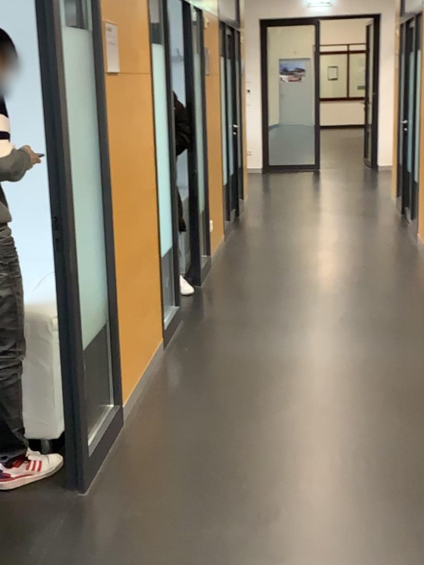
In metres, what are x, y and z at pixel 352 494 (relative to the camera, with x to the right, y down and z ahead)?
(0.52, 0.79, 3.19)

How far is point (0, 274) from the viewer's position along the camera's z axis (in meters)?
3.12

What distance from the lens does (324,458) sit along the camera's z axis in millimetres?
3498

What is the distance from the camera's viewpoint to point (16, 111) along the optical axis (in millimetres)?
3105

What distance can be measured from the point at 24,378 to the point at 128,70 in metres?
1.46

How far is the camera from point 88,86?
3173 mm

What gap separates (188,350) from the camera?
16.1ft

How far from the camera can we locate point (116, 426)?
3848mm

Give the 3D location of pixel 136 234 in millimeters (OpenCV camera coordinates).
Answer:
(-353, -224, 3970)

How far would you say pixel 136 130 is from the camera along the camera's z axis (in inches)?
154

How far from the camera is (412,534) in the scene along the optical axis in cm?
291

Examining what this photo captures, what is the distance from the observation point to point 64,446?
343 centimetres

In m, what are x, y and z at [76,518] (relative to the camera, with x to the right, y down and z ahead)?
(-0.48, 0.84, 3.08)
